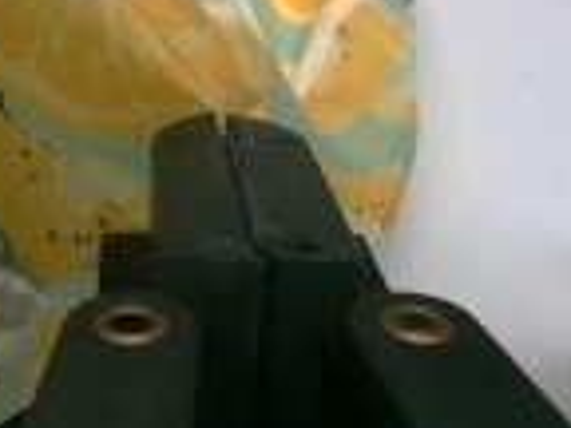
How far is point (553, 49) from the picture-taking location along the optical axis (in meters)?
0.232

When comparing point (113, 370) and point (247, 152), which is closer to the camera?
point (113, 370)

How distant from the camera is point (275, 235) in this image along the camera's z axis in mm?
82

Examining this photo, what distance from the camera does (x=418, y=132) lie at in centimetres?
21.1

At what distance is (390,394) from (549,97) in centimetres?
17.2

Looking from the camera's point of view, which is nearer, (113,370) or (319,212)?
(113,370)

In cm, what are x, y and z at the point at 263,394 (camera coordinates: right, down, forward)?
(-0.2, 1.7, 8.2)

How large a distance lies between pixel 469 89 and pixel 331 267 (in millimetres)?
153

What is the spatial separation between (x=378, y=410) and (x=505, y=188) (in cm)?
14.8

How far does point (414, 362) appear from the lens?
7.0cm

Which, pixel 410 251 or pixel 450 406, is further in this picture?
pixel 410 251

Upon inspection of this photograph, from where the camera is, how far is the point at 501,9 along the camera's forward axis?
0.237 meters

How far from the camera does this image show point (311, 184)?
9.2 centimetres

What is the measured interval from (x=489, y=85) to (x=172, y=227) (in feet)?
0.518

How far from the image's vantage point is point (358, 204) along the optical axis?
0.624 ft

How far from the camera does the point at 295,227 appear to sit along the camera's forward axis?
0.273ft

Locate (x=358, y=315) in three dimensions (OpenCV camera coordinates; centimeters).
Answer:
(0.6, 0.8, 7.6)
